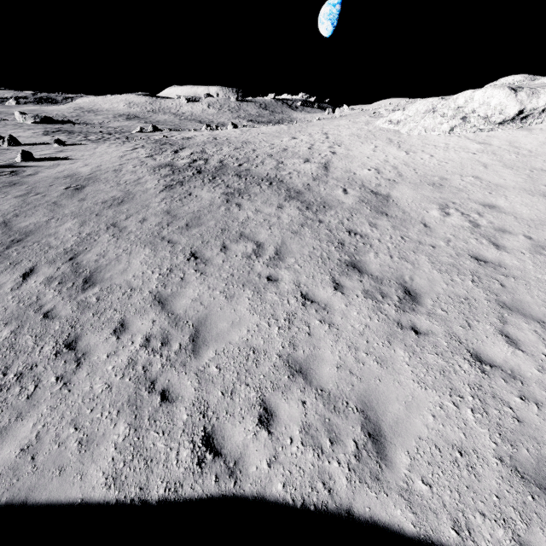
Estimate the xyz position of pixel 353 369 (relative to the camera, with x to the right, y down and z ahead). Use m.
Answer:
(1.73, 2.07, 5.84)

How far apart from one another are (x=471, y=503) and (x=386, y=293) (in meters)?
4.64

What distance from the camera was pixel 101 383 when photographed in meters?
5.55

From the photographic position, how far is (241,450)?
466 centimetres

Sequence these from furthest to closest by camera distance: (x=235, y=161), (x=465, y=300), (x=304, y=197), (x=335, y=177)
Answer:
(x=235, y=161) → (x=335, y=177) → (x=304, y=197) → (x=465, y=300)

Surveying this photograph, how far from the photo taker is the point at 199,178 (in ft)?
52.1

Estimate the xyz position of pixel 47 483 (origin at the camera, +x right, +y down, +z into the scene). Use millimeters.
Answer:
(-3519, 3280, 4258)

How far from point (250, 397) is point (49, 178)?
17.4 metres

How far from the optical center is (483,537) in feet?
12.5

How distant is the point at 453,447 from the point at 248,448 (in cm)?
351

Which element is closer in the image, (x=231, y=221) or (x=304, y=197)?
(x=231, y=221)

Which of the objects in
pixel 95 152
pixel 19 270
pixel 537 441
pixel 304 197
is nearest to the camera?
pixel 537 441

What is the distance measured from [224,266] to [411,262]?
19.7 ft

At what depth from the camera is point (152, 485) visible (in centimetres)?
428

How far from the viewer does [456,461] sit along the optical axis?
4.51 m

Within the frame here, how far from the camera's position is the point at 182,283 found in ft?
26.2

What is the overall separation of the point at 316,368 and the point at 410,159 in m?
16.1

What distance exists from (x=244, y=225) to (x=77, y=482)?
871 centimetres

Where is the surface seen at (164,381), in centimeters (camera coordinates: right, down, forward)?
(-224, 224, 562)

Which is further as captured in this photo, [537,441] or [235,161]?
[235,161]

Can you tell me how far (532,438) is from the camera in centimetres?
474

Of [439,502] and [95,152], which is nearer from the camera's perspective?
[439,502]

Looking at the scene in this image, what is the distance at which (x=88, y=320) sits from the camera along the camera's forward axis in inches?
269
